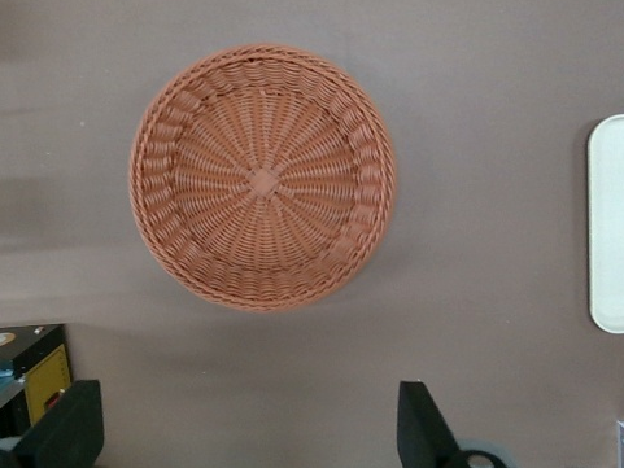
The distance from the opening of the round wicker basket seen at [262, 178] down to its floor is 4.8 cm.
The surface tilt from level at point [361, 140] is 54 degrees.
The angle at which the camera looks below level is 80 degrees.
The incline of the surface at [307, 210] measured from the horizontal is 2 degrees.
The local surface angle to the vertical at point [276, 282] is 36 degrees.
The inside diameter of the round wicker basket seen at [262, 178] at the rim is 27.6 cm.
